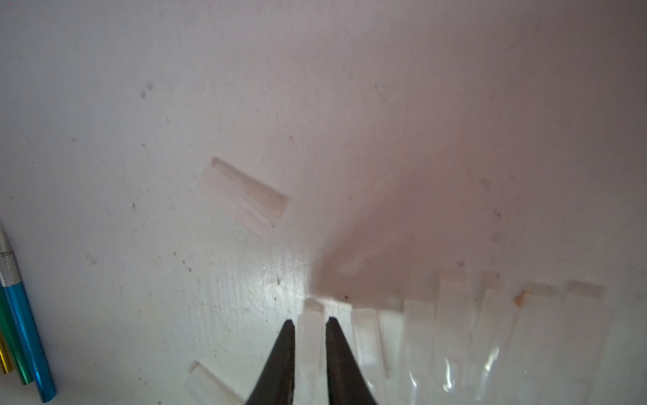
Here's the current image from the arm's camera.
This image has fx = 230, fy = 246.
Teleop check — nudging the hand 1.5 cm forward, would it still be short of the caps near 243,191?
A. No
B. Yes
B
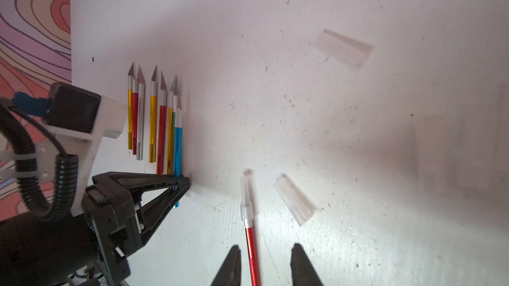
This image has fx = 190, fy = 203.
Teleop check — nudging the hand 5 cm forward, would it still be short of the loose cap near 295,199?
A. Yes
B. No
A
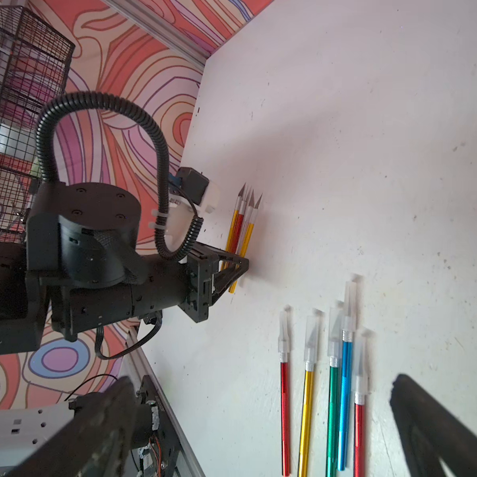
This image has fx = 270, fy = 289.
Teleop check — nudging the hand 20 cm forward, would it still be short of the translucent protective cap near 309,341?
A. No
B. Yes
A
